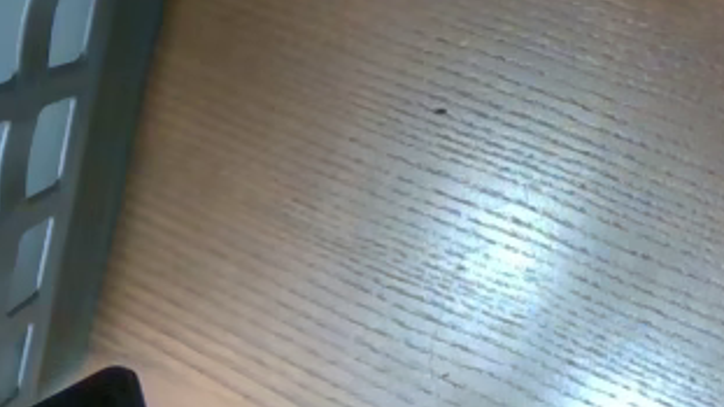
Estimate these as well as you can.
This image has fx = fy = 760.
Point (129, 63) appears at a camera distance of 23.3 centimetres.
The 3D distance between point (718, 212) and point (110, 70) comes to 17.3 centimetres.
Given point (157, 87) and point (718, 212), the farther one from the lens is point (157, 87).
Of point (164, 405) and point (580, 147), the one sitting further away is point (164, 405).
